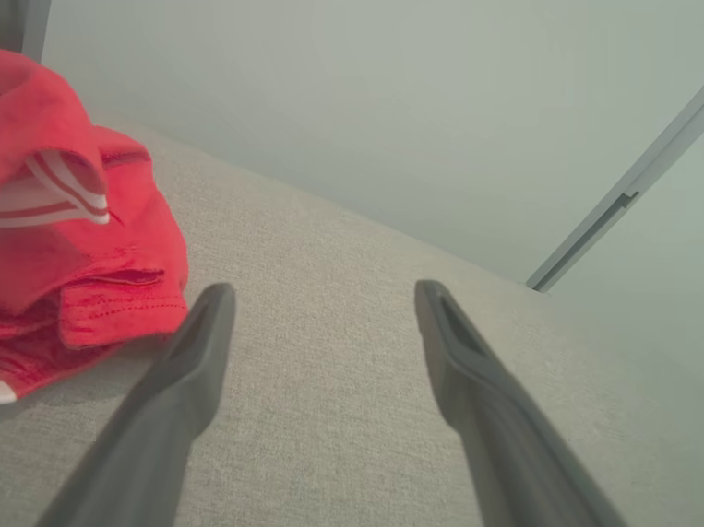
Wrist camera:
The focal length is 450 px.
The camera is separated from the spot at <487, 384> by 0.076 meters.
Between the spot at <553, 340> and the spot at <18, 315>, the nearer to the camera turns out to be the spot at <18, 315>.
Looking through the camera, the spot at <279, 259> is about 0.336 meters away.
